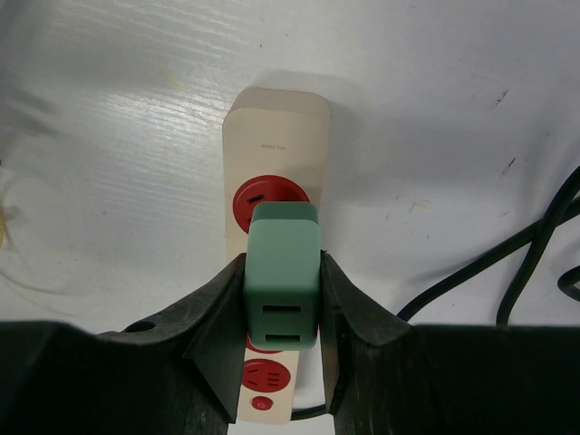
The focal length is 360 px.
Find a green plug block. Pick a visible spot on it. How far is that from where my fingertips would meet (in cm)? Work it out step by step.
Where the fingertips would meet: pixel (284, 260), depth ≈ 14.9 cm
Green plug block: pixel (283, 258), depth ≈ 12.2 cm
Forward = object depth - fingertip depth = 12.2 - 14.9 = -2.7 cm
Right of the fingertips ≈ 0.0 cm
Down from the fingertips ≈ -0.4 cm
Distance = √(forward² + right² + down²) = √((-2.7)² + 0.0² + (-0.4)²) = 2.7 cm
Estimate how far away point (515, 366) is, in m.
0.032
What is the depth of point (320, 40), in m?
0.154
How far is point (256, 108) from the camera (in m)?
0.144
